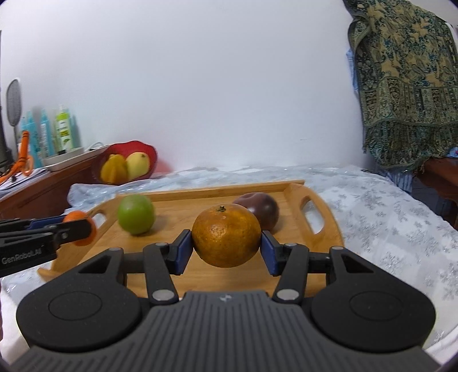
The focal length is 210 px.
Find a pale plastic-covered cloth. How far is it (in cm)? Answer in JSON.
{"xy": [386, 217], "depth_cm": 26.5}
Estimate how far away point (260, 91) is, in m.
0.644
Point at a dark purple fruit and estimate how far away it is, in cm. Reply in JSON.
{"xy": [265, 210], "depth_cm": 25.1}
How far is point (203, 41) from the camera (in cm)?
60.3
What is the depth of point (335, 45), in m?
0.549
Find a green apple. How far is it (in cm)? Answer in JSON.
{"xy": [136, 215], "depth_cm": 27.4}
